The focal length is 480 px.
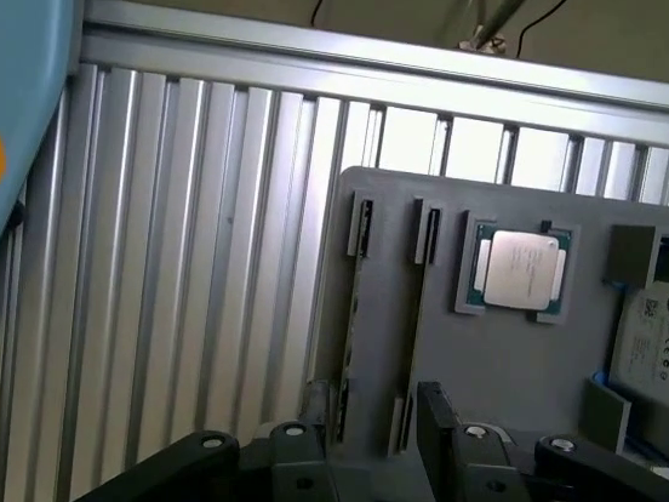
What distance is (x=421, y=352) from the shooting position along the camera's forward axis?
28.1cm

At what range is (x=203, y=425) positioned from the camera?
28.7 centimetres

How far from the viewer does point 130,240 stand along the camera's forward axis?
0.919ft

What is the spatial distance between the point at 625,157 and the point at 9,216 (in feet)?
1.14

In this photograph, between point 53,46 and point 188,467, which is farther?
point 53,46

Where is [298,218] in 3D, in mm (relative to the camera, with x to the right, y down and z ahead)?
(-21, -19, 285)

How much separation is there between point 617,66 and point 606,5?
0.457 ft

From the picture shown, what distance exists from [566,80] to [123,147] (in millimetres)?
263

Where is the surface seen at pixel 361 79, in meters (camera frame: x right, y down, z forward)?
(0.016, -0.100, 0.279)

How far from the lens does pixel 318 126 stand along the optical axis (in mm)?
280

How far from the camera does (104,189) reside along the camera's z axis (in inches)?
10.97

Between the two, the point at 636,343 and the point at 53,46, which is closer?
the point at 53,46

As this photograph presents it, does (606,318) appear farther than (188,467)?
Yes

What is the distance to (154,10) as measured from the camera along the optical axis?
272 mm

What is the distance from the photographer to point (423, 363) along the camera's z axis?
281 millimetres

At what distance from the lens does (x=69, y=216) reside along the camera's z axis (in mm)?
279

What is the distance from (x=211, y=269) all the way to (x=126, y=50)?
13.6 centimetres

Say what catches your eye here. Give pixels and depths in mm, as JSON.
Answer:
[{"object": "holder", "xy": [519, 387], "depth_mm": 283}, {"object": "ram", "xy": [412, 324], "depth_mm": 279}, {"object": "bigger card", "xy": [355, 324], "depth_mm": 280}]
